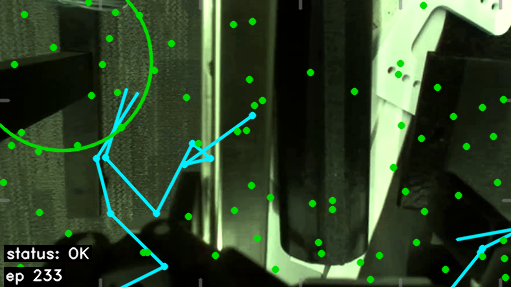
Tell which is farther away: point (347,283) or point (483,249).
point (483,249)
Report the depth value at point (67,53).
73.8 cm
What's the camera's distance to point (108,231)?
96.1 cm
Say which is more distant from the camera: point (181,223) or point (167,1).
point (167,1)
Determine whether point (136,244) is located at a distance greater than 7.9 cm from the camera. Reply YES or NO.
YES
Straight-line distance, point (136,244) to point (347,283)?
5.4 cm
